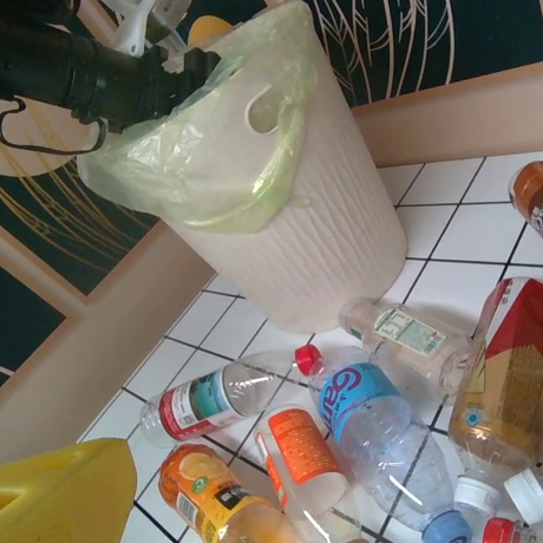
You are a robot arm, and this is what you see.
Prompt: Going straight to the orange juice bottle at pixel (221, 509) from the blue-labelled bottle at pixel (386, 426), does the wrist move toward the image's left or right side?
a. left
b. right
Response: a. left

Prompt: Suppose the frame gets spun around a half turn. Would the orange juice bottle at pixel (221, 509) then be to the right or left of the blue-labelled bottle at pixel (386, 426)?
a. left
b. right
Response: b. right

